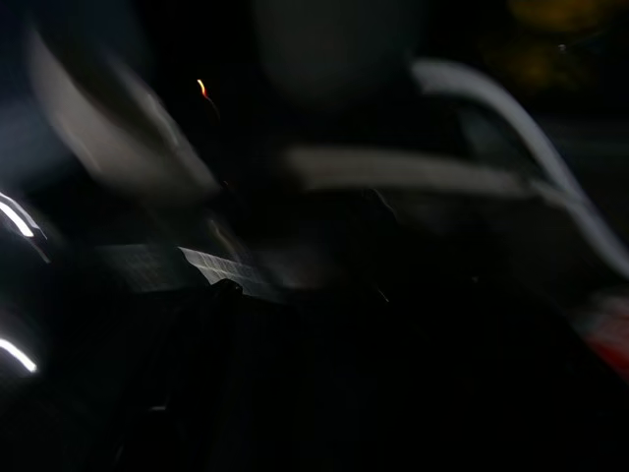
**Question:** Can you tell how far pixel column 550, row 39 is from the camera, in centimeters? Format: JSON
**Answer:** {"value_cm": 25.9}

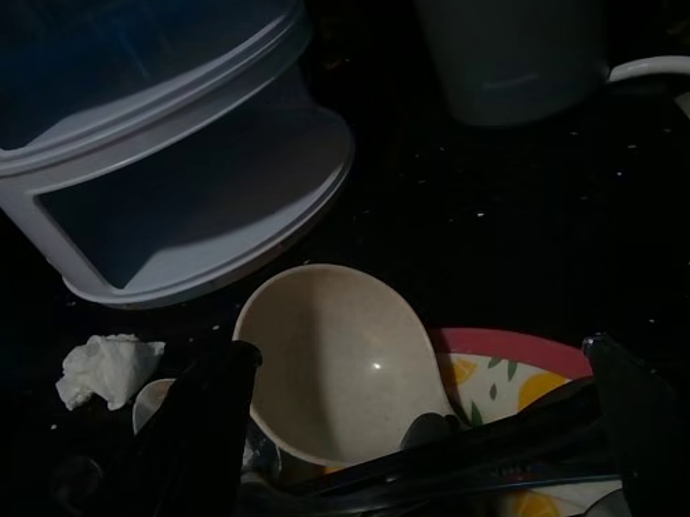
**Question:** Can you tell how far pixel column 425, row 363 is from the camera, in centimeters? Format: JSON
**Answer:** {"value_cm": 22.3}

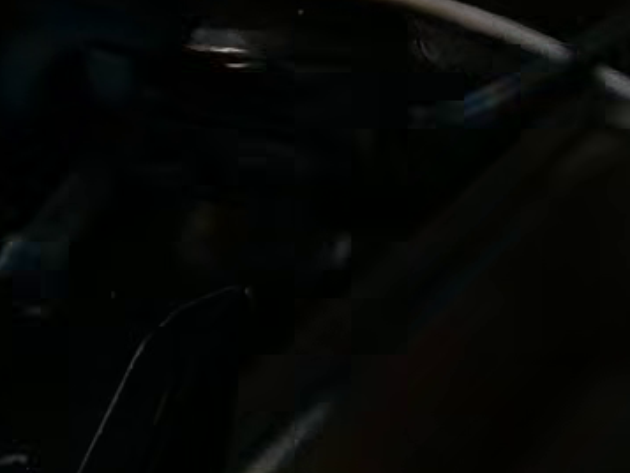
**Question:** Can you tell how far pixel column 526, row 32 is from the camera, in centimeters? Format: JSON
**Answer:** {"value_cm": 27.4}

